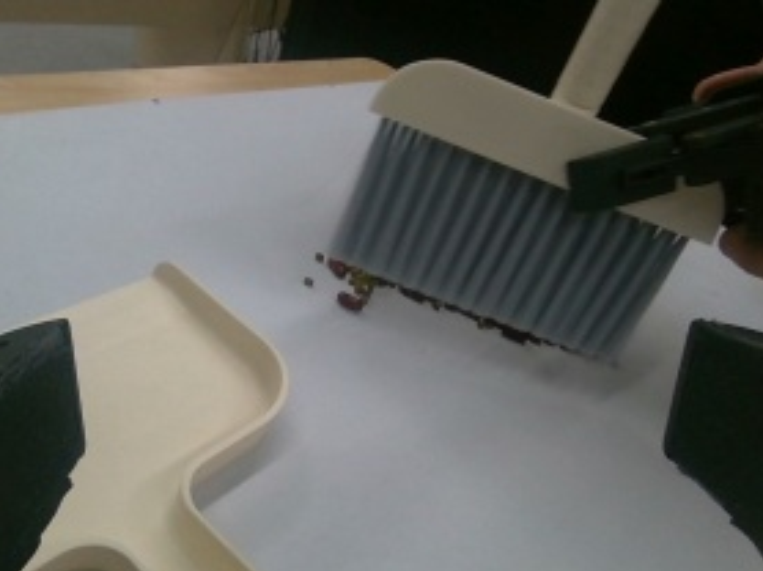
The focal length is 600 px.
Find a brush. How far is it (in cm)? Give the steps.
Pixel: (462, 231)
Endpoints: (471, 71), (563, 347)
Span in pixels = √((563 - 471)² + (347 - 71)²) = 291 px
True span ≈ 13.4 cm
Distance from the camera = focal length × true span / span in pixels = 600 × 13.4 / 291 = 27.6 cm
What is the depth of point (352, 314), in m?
0.309
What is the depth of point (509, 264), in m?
0.271
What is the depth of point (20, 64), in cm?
147.6
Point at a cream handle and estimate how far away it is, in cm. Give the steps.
Pixel: (574, 94)
Endpoints: (579, 38), (624, 60)
Span in pixels = √((624 - 579)² + (60 - 38)²) = 50 px
True span ≈ 2.0 cm
Distance from the camera = focal length × true span / span in pixels = 600 × 2.0 / 50 = 24.0 cm
